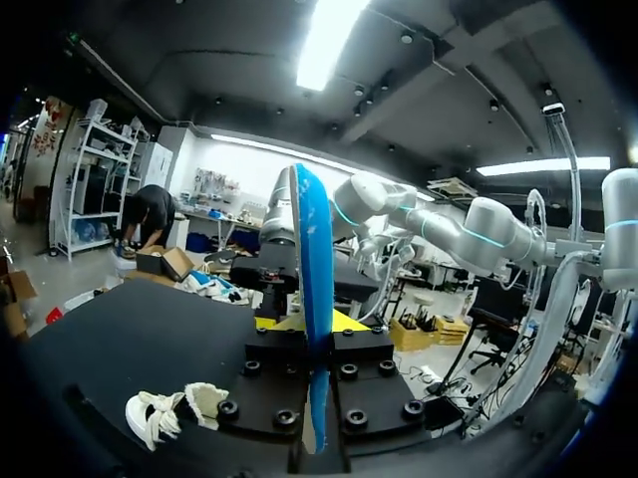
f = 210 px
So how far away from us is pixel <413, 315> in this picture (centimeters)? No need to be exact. 218 cm.
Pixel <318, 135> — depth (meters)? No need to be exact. Roughly 4.38 m from the viewpoint.
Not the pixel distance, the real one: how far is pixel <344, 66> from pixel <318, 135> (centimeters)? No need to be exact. About 215 cm.
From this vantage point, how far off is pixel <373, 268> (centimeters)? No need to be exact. The camera is 199 cm from pixel <373, 268>.
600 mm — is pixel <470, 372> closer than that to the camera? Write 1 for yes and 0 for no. 0
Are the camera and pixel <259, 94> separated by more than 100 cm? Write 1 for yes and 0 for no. 1
